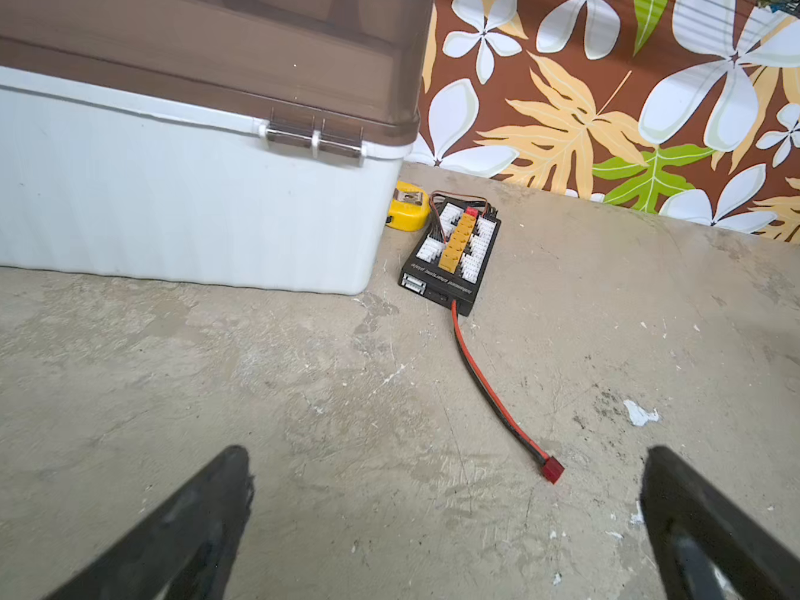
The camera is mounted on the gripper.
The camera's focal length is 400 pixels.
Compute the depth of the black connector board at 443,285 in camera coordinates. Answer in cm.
34 centimeters
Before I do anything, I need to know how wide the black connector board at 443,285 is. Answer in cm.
7 centimeters
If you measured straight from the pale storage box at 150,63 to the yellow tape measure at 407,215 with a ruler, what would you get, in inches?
9 inches
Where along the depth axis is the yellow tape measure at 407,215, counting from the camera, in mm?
397 millimeters
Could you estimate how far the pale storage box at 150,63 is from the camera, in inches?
8 inches
